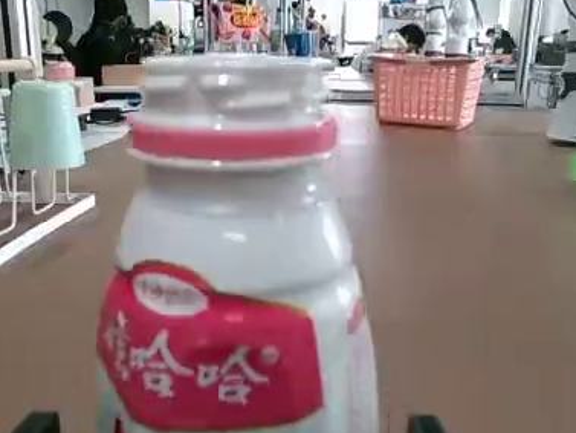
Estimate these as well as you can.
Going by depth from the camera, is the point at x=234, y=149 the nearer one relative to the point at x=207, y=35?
Yes
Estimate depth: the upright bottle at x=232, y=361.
10.0 cm
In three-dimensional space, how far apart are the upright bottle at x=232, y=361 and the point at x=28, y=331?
37.1 cm
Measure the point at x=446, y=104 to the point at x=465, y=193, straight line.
70.8 cm
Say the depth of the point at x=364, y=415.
12.0 cm
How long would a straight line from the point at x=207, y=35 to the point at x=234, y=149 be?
168.4 cm
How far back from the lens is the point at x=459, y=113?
147.2 cm
